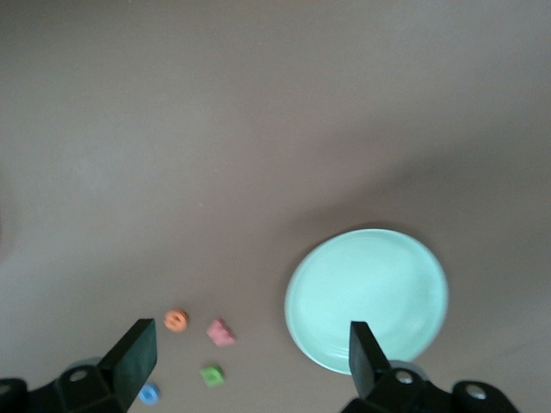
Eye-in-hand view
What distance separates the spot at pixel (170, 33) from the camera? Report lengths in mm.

I'd estimate 360 millimetres.

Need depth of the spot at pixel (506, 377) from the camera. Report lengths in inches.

Roughly 18.3 inches from the viewpoint.

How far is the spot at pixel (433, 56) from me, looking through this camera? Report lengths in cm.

36.9 centimetres, roughly.

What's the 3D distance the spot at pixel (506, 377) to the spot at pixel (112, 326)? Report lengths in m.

About 0.549 metres apart.

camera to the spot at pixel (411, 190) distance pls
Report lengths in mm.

It's about 404 millimetres away.

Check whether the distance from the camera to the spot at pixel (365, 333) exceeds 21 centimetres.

no

